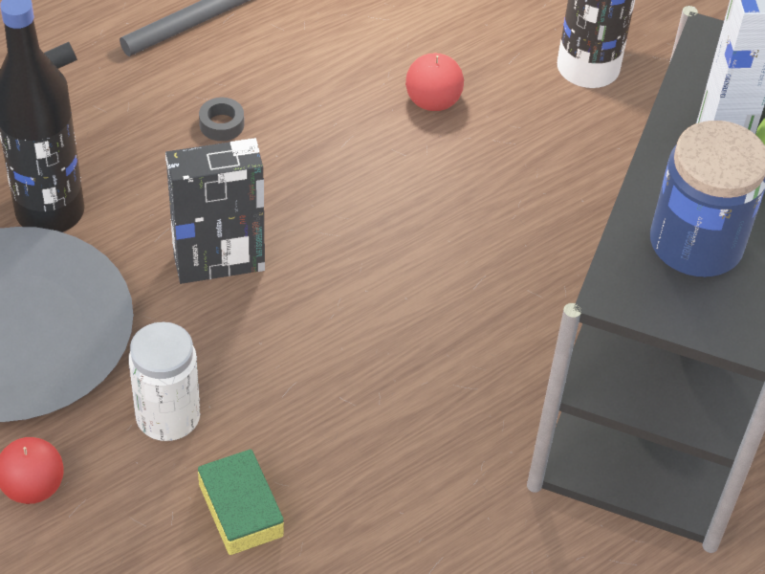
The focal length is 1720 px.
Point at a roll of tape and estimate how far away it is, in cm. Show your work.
Location: (221, 129)
Edges: (199, 119), (243, 119)
Span in the image = 243 − 199 = 44 px
Actual span ≈ 5.0 cm
Depth = focal length × actual span / span in the image = 1720 × 5.0 / 44 = 195.5 cm
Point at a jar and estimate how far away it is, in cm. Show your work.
Location: (709, 198)
Edges: (690, 274), (730, 123)
Span in the image = √((730 − 690)² + (274 − 123)²) = 156 px
Actual span ≈ 13.6 cm
Depth = focal length × actual span / span in the image = 1720 × 13.6 / 156 = 149.9 cm
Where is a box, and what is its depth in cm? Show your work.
Location: (217, 209)
Edges: (170, 215), (262, 207)
Span in the image = √((262 − 170)² + (215 − 207)²) = 92 px
Actual span ≈ 9.5 cm
Depth = focal length × actual span / span in the image = 1720 × 9.5 / 92 = 177.6 cm
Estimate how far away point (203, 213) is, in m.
1.752
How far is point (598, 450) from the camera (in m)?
1.711
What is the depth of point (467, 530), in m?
1.663
